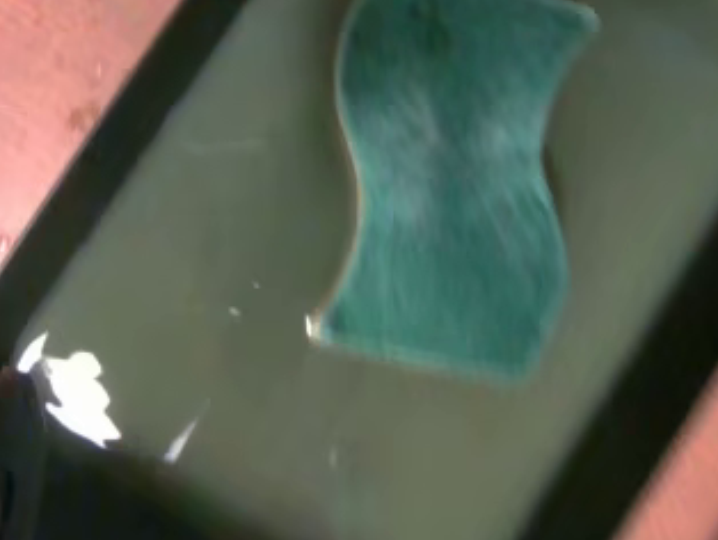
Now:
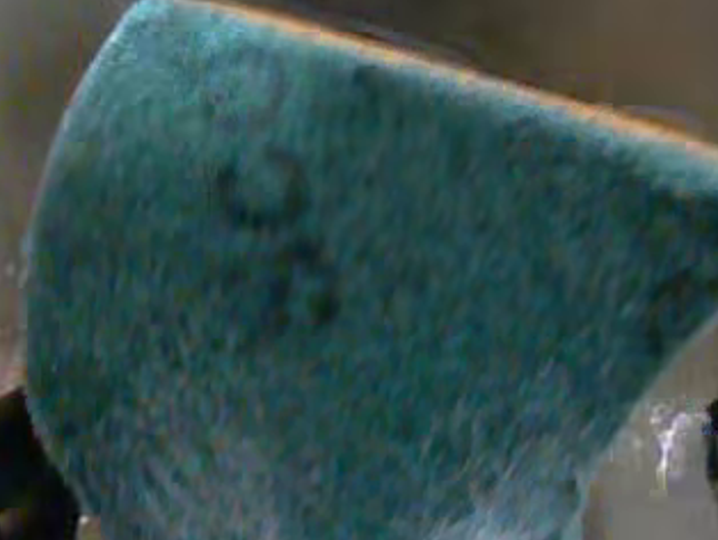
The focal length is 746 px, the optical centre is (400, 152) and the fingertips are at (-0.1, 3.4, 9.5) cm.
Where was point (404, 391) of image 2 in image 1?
[468, 73]
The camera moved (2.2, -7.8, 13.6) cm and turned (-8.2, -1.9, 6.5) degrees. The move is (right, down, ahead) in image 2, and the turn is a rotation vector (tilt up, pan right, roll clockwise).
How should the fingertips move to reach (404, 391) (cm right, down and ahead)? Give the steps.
Same point in image 1: (468, 73)
Lens distortion: small
With the camera's turn undone = (468, 73) rotated by (8.2, 1.9, -6.5) degrees = (479, -47)
Disparity in y = -47 - 391 = -438 px
Pixels from centre = -47 - 152 = -199 px
Depth = (focal length * move down - pixels from centre * move ahead) / disparity = (746 * (-7.8) - (-199) * 13.6) / (-438) = (-5818.8 - (-2706.4)) / (-438) = -3112.4 / (-438) = 7.1 cm
Right of the camera = (x - centre x) * depth / focal length = (404 - 400) * 7.1 / 746 = 0.0 cm
Down from the camera = (y - centre y) * depth / focal length = (391 - 152) * 7.1 / 746 = 2.3 cm
Offset = (right, down, depth) - fingertips = (0.0, 2.3, 7.1) - (-0.1, 3.4, 9.5) = (0.1, -1.1, -2.4) cm
Would the fingertips close on that exact spot? no
